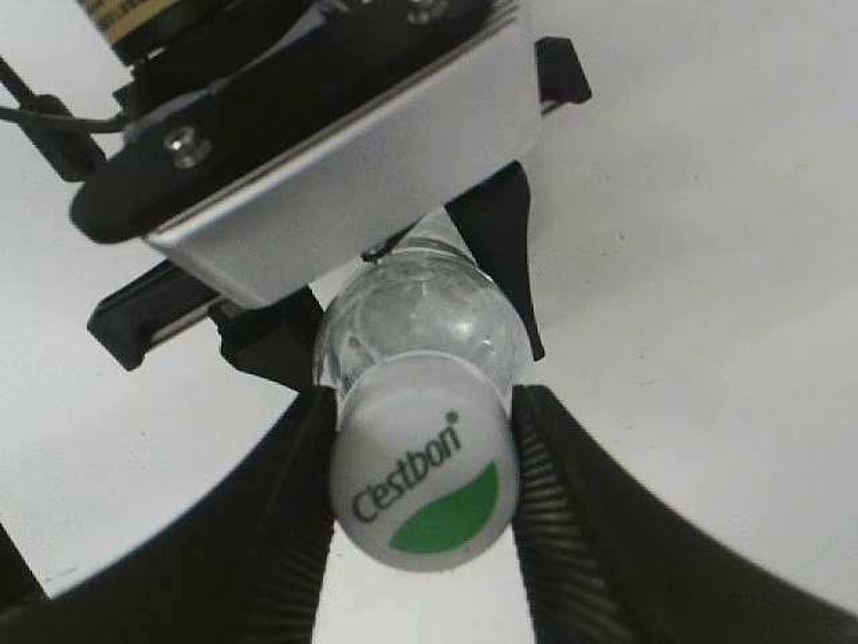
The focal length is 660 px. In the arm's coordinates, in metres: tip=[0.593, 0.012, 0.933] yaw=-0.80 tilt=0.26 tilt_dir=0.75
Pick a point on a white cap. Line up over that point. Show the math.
White cap: pixel (418, 486)
Going straight down, the gripper lands at: (426, 436)
Error right in the picture ≈ -0.002 m
Error up in the picture ≈ 0.002 m
Picture right, in the arm's axes = (cos(yaw), sin(yaw)) = (cos(-0.80), sin(-0.80)) = (0.697, -0.717)
Picture up, in the arm's axes = (-sin(yaw), cos(yaw)) = (0.717, 0.697)
Move = error right × picture right + error up × picture up = -0.002 × (0.697, -0.717) + 0.002 × (0.717, 0.697) = (0.000, 0.003) m
Goal = tip + move = (0.593, 0.012) + (0.000, 0.003) = (0.593, 0.015) m
Length of the move = √(0.000² + 0.003²) = 0.003 m
Lined up before moving (within 0.02 m)? 0.003 < 0.02, so yes
